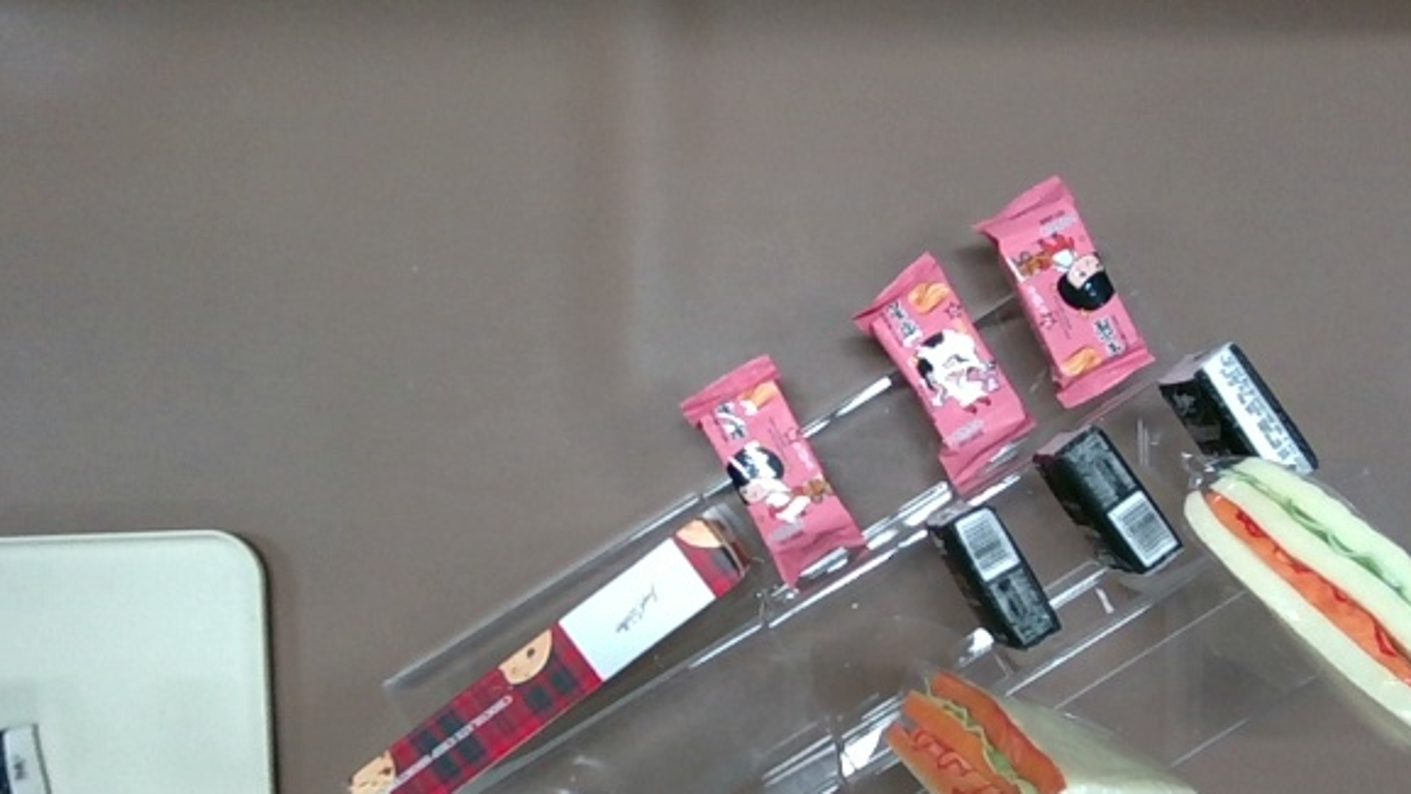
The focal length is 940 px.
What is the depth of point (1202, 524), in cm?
42.8
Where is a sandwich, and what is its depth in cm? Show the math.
Pixel: (1380, 619)
Edges: (1324, 657), (1410, 557)
Size in pixels = sqrt((1410 - 1324)^2 + (657 - 557)^2) = 132 px
Physical size ≈ 5.3 cm
Depth = focal length * physical size / size in pixels = 940 * 5.3 / 132 = 37.7 cm
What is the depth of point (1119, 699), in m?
0.60
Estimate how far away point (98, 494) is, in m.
0.61
